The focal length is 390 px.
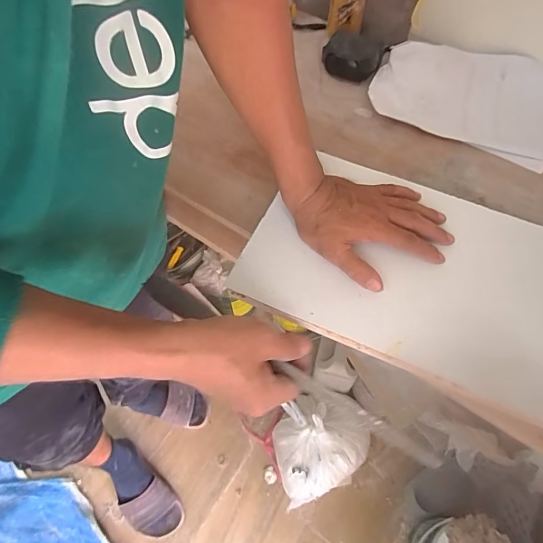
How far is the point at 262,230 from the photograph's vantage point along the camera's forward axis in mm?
431

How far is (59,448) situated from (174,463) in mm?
476

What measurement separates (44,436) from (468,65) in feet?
2.70

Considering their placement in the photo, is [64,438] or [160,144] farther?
[64,438]

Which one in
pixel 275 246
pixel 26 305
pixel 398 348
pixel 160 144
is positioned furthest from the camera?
pixel 275 246

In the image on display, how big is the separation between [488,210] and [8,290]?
0.46 metres

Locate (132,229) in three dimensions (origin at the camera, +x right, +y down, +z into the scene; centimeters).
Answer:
(-12.7, -4.1, 37.6)

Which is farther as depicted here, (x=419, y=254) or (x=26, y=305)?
(x=419, y=254)

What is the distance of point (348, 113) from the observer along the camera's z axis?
0.56 m

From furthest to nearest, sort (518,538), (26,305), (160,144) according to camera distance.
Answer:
(518,538) → (160,144) → (26,305)

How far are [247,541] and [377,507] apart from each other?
31.4 cm

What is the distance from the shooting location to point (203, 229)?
0.52m

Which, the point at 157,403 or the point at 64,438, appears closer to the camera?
the point at 64,438

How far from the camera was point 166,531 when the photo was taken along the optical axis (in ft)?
3.20

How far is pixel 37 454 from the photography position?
0.61 meters

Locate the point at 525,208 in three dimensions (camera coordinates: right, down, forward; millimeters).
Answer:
(318, -79, 461)

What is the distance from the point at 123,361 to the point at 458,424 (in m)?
0.76

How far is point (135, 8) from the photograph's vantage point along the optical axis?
239 millimetres

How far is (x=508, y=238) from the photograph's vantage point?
16.51 inches

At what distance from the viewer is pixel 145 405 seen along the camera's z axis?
1.02 metres

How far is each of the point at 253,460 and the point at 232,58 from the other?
0.98 m

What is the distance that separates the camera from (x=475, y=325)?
374 millimetres

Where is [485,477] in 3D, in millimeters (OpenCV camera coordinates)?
(538, 512, 995)
